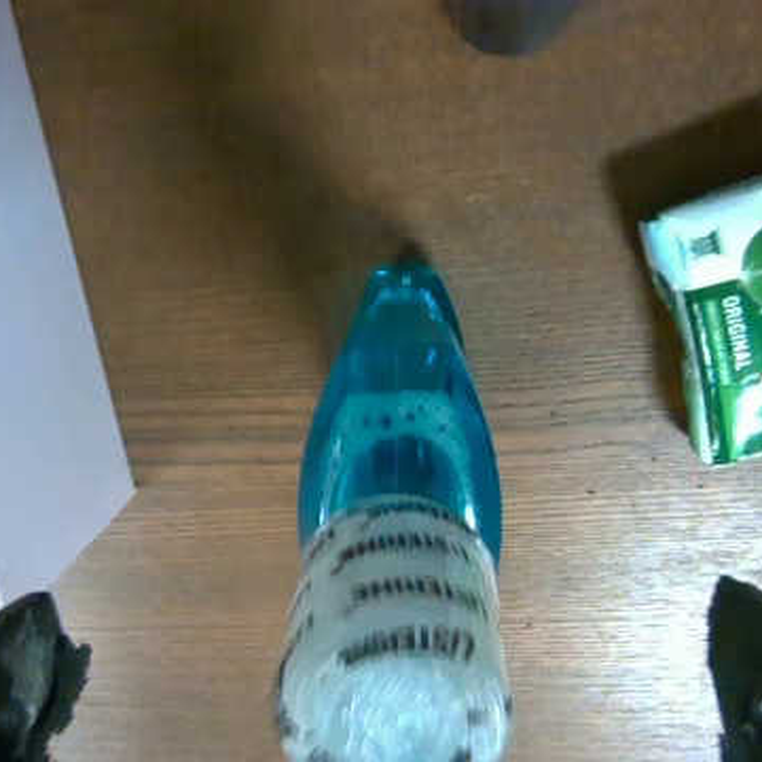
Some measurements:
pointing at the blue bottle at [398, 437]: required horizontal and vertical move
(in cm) 0.7 centimetres right, 1.4 centimetres up
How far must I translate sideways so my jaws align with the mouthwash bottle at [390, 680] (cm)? 0.4 centimetres right
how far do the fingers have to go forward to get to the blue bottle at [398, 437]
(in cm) 3.0 centimetres
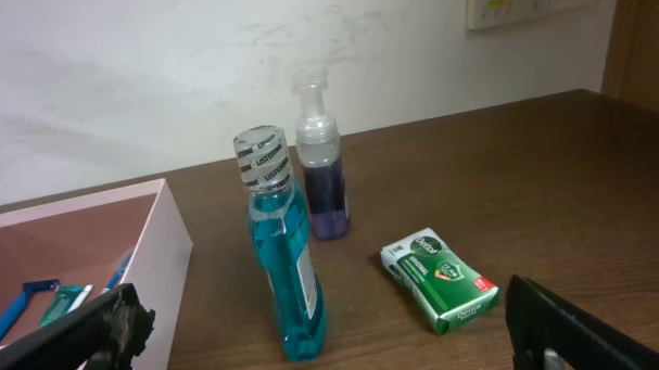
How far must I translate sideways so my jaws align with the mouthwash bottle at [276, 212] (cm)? 2.0 centimetres left
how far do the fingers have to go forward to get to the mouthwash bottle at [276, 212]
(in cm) 11.2 centimetres
